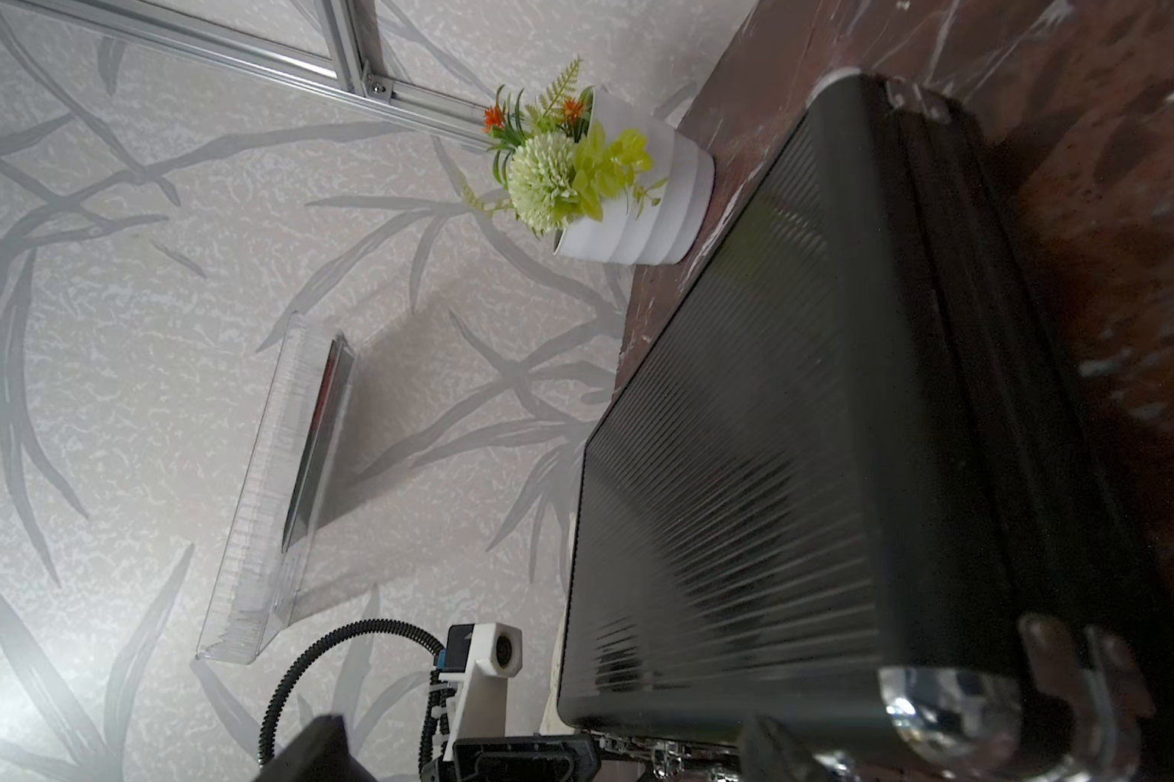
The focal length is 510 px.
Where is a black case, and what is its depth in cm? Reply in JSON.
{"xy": [864, 562], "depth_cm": 12.5}
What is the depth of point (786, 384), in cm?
17.6
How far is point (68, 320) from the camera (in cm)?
61.2
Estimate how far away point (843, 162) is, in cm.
16.3
